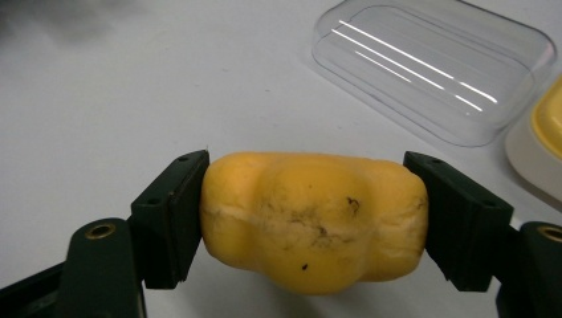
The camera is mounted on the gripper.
Q: To pick up the soap at (313, 229), how wide is it across? Use cm. Format: JSON
A: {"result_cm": 3.2}
Q: how long the soap at (313, 229) in real life
Use cm. Format: JSON
A: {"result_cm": 6.1}
Q: Depth of the soap at (313, 229) from the viewer? Use cm. Format: JSON
A: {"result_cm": 6.2}
